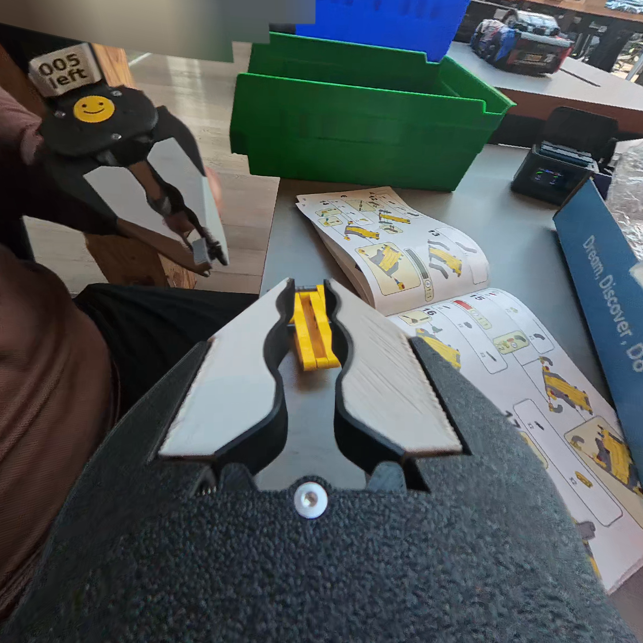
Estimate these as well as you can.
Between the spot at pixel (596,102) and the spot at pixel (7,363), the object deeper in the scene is the spot at pixel (596,102).
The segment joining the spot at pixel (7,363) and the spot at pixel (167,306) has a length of 174 mm.
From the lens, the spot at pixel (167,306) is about 355 mm away.
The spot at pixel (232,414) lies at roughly 71 mm from the camera.
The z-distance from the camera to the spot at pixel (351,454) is 76 mm.
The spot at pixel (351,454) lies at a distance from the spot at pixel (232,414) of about 32 mm.
